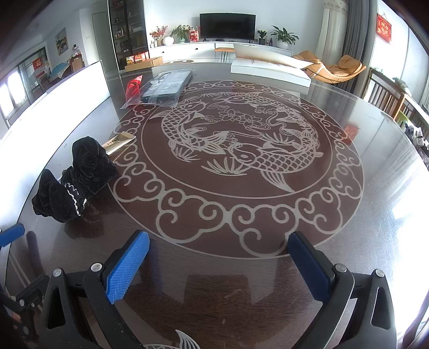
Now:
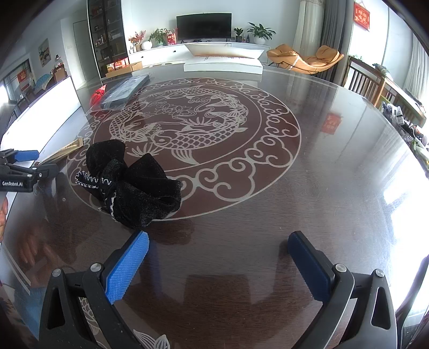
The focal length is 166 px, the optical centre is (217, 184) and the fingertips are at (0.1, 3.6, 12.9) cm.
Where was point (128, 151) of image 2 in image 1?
[202, 164]
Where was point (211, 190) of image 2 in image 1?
[312, 223]
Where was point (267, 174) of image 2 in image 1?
[348, 206]
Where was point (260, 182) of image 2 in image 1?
[345, 215]
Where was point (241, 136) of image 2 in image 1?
[321, 162]
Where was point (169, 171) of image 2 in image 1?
[267, 198]
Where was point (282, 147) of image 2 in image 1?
[353, 177]
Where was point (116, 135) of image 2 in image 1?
[176, 139]
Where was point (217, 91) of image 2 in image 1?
[279, 103]
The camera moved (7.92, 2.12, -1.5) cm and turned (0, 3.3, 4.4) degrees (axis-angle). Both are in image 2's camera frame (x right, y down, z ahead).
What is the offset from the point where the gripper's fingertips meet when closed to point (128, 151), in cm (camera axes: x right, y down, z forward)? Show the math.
Match in image 1: (202, 164)
Lens distortion: too large to triangulate
Depth by eye ≈ 17.0 cm
Right of the camera ≈ -10.3 cm
Down from the camera ≈ -3.8 cm
Offset = (right, down, depth) - fingertips = (-10.3, -3.8, 17.0) - (0.1, 3.6, 12.9) = (-10.4, -7.4, 4.1) cm
Is that point where the fingertips would close? no
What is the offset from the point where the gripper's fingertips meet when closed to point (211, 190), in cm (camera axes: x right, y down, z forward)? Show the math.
Match in image 1: (312, 223)
Lens distortion: too large to triangulate
Depth by eye ≈ 13.8 cm
Right of the camera = (x - centre x) · depth / focal length = (211 - 217) · 13.8 / 166 = -0.5 cm
Down from the camera = (y - centre y) · depth / focal length = (190 - 184) · 13.8 / 166 = 0.5 cm
Offset = (right, down, depth) - fingertips = (-0.5, 0.5, 13.8) - (0.1, 3.6, 12.9) = (-0.6, -3.1, 0.9) cm
Is that point where the fingertips would close? no
